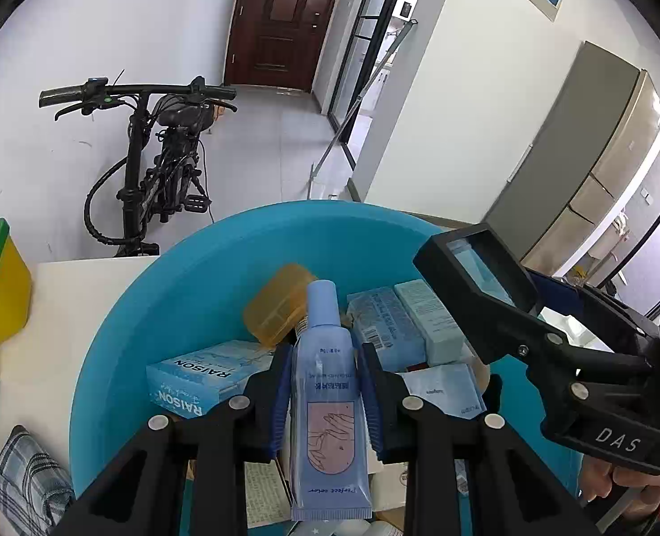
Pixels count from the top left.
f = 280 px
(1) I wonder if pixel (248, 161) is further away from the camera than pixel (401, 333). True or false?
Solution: True.
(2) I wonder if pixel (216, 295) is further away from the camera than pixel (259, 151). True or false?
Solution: False.
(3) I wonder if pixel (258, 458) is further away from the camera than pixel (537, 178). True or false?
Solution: False.
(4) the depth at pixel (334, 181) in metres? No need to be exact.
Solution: It's roughly 1.8 m from the lens.
